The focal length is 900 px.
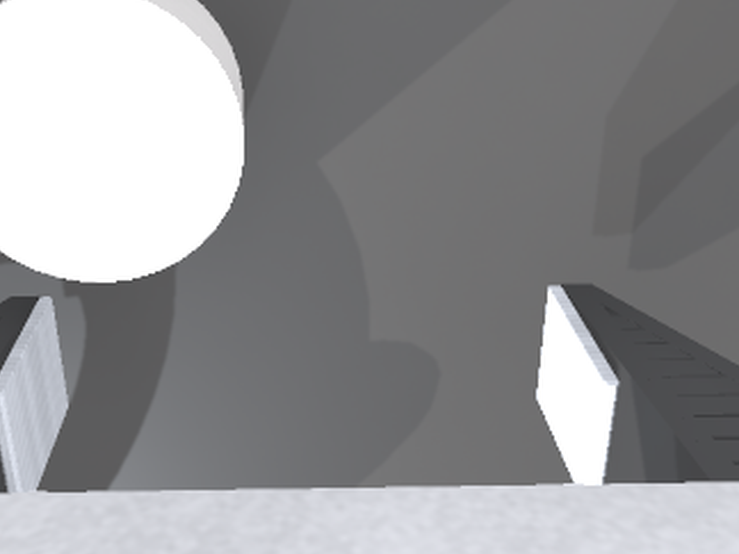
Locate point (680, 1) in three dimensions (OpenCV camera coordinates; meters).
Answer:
(0.037, -0.034, 0.113)

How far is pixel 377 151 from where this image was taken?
0.383 feet

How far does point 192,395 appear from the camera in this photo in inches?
5.13

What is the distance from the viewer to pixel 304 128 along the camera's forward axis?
114mm

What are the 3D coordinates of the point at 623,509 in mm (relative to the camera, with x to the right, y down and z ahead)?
(13, 12, 50)

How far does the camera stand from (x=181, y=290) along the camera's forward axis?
4.81 inches

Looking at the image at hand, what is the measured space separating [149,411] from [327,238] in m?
0.038

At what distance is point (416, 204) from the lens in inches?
4.76

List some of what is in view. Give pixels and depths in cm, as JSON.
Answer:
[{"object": "cap", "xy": [92, 124], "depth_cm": 9.3}]

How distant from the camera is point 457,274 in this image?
0.127m

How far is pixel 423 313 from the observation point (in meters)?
0.129

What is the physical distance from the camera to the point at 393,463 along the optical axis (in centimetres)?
14.1
